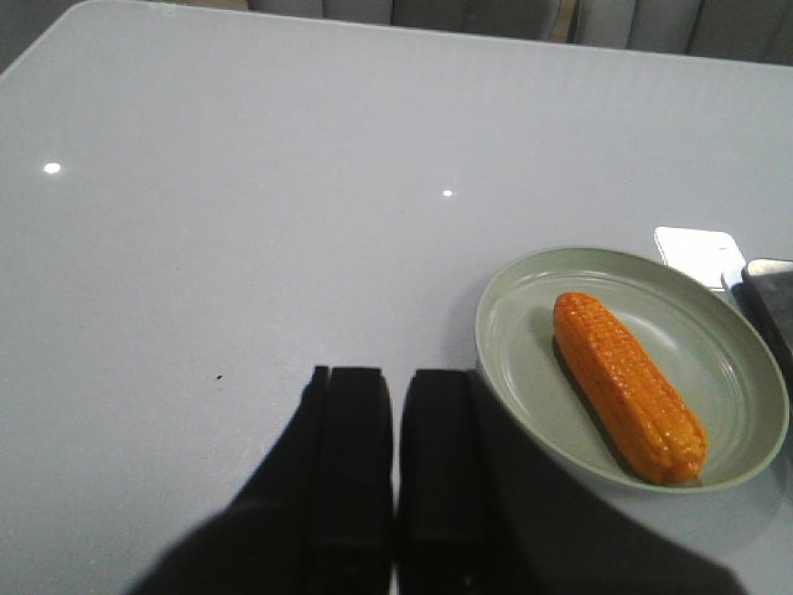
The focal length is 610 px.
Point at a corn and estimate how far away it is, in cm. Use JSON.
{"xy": [626, 386], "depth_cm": 36.1}
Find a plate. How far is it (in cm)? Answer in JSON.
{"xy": [521, 360], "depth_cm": 40.8}
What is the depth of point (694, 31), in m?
1.079
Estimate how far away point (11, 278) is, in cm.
43.2
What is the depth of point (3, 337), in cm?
39.5
